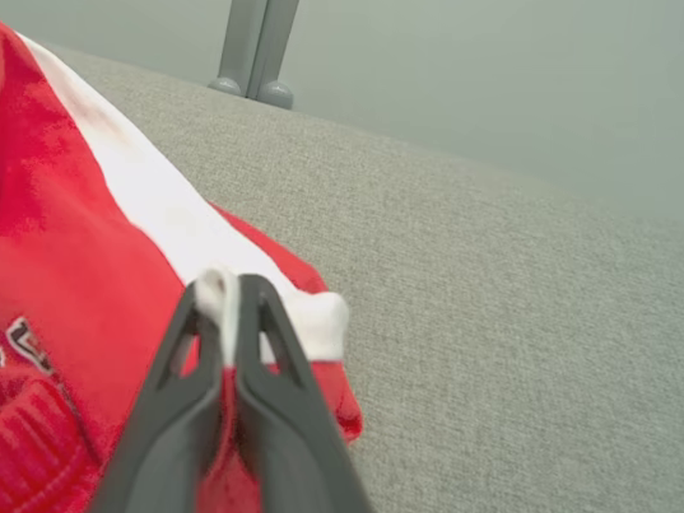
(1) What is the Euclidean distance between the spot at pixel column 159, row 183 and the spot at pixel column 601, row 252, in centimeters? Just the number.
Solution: 24
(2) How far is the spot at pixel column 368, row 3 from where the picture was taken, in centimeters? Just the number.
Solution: 64
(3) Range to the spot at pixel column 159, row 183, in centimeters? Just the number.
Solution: 16
